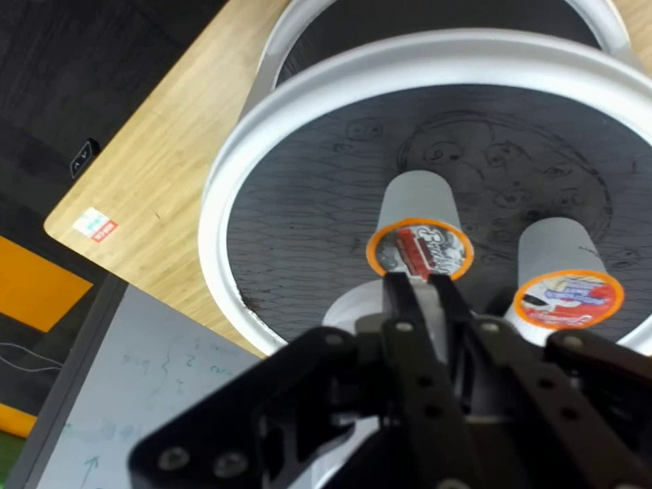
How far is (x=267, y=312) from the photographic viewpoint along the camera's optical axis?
0.375 meters

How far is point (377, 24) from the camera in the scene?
1.179 feet

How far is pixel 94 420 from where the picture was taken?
1063 mm

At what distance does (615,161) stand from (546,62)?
70 millimetres

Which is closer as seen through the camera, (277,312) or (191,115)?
(277,312)

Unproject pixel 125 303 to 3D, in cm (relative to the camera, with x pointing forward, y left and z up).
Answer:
(124.9, 50.1, -14.9)

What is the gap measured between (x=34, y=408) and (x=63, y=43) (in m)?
3.120

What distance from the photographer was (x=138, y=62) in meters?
1.425

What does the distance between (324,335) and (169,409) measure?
3.910ft

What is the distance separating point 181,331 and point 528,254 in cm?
117.3

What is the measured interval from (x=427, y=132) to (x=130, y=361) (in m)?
1.116

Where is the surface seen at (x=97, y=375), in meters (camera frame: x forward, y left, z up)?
(1.115, 0.509, -0.293)

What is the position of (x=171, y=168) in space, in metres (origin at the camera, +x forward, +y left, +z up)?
(0.524, 0.162, 0.080)

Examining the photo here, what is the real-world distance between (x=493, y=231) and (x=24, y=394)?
156.86 inches

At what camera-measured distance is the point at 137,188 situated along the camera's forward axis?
55.2 centimetres

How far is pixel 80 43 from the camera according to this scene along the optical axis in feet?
4.614

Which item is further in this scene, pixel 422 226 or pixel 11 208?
pixel 11 208

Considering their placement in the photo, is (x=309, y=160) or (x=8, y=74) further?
(x=8, y=74)

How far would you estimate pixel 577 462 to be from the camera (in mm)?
75

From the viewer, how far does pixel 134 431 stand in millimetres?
1109

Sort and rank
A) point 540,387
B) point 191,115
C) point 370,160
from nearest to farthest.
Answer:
point 540,387 < point 370,160 < point 191,115

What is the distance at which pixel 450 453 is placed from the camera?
7.6 centimetres

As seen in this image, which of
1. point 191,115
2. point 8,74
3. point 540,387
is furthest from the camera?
point 8,74
